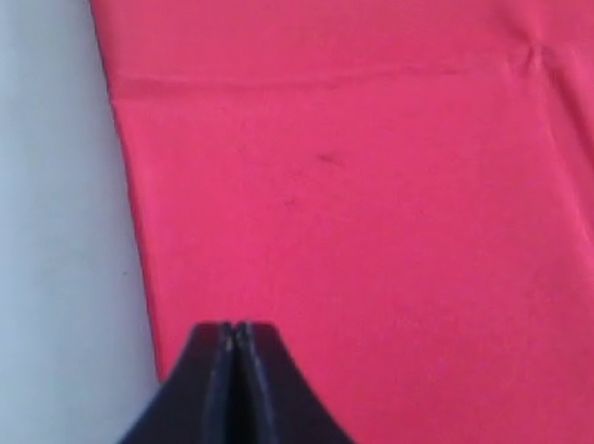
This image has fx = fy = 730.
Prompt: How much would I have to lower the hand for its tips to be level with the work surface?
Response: 171 mm

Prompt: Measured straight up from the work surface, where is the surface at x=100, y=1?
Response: 21 mm

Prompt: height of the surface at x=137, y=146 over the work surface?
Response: 18 mm

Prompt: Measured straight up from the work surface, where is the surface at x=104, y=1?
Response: 22 mm

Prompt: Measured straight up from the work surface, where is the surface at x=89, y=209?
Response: 0 mm

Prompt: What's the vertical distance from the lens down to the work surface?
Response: 292 mm

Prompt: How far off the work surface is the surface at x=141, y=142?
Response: 18 mm

